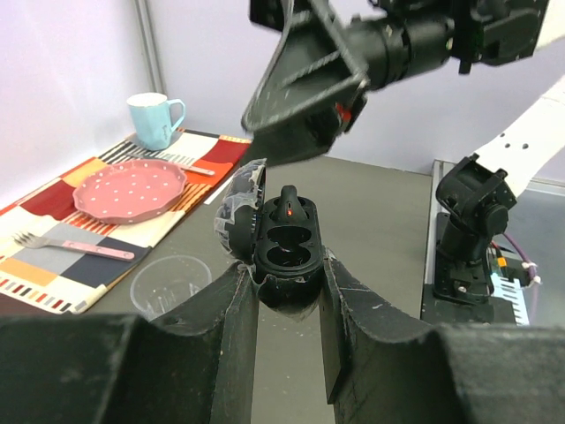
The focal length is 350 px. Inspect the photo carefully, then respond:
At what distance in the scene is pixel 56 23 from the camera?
649 millimetres

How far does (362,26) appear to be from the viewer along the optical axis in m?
0.272

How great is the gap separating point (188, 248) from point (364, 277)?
0.889ft

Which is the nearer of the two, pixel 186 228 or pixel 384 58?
pixel 384 58

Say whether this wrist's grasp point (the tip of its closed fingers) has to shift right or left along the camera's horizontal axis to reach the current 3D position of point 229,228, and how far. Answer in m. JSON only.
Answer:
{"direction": "left", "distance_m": 0.020}

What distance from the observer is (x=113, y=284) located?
0.471 meters

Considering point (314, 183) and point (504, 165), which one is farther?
point (314, 183)

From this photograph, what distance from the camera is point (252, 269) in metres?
0.115

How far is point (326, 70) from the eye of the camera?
234 mm

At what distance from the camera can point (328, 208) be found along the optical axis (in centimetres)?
62.9

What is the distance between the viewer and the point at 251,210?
112 millimetres

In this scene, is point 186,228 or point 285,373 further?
point 186,228

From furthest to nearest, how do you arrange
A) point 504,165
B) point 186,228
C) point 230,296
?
point 186,228
point 504,165
point 230,296

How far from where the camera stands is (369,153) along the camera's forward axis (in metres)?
0.822

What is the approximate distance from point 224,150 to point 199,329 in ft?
2.567

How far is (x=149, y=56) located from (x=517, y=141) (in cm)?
83.3

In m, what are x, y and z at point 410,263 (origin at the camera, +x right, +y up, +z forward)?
(0.188, -0.077, 0.522)

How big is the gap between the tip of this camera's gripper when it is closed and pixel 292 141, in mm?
170

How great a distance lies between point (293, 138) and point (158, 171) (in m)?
0.480

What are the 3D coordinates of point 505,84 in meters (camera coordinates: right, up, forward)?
(0.415, 0.244, 0.649)

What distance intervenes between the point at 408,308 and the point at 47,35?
784 millimetres

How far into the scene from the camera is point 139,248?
0.530 metres

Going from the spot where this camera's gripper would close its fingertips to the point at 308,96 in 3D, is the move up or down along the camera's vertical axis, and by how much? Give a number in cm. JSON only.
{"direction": "up", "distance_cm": 9.6}

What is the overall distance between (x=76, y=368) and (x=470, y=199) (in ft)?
1.558

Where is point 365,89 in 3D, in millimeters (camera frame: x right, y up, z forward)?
(55, 87, 244)

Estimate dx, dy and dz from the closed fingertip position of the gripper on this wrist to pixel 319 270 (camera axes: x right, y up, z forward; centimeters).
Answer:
(1.0, 0.0, -3.4)

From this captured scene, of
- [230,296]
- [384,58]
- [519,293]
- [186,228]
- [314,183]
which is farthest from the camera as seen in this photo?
[314,183]
